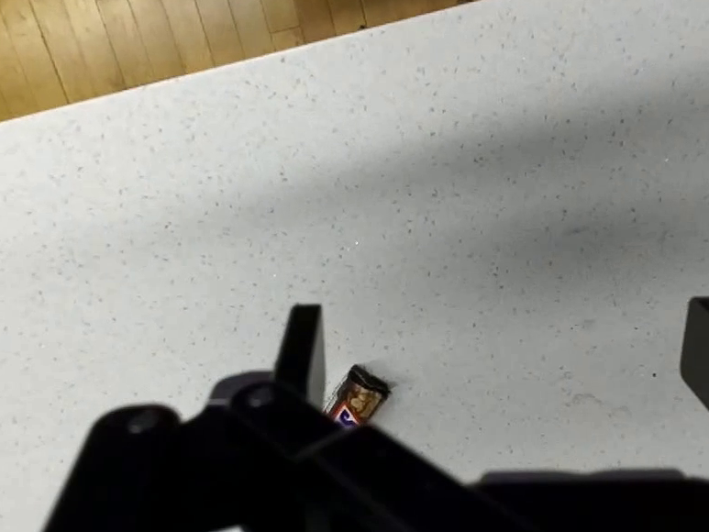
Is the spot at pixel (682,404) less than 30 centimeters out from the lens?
No.

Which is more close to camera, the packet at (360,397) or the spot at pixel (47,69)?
packet at (360,397)

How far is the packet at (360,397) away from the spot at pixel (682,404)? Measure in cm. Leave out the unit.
24.3

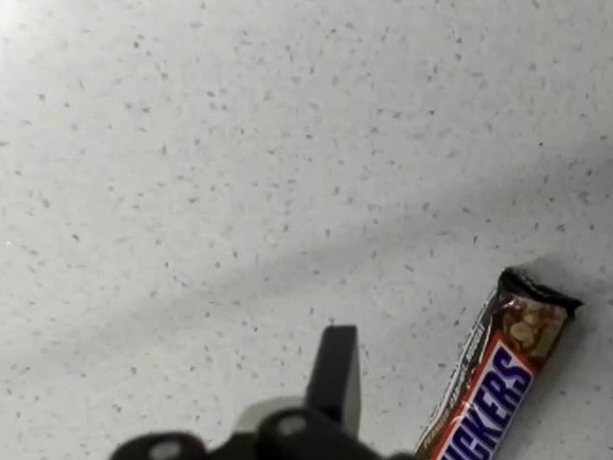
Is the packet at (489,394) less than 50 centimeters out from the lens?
Yes.

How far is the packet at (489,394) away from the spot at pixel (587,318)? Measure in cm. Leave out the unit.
5.2

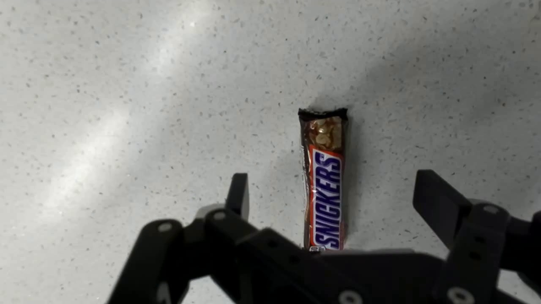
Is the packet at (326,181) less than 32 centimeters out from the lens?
Yes.

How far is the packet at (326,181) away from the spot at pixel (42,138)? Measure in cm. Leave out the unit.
21.7

